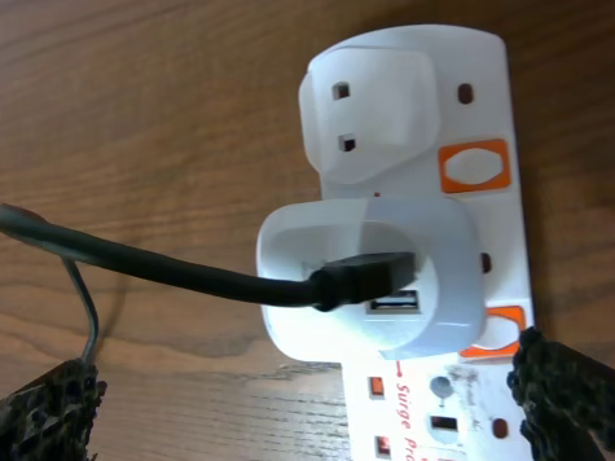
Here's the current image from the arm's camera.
[INFO] the point at x=462, y=183 camera distance (cm): 14
[INFO] viewer distance to the point at x=121, y=232 (cm): 23
[INFO] farthest of the point at x=381, y=325 and the point at x=365, y=91: point at x=365, y=91
[INFO] closer one (the point at x=469, y=36, the point at x=135, y=152): point at x=469, y=36
[INFO] 3D distance between the point at x=469, y=36 and the point at x=121, y=232 (cm): 20
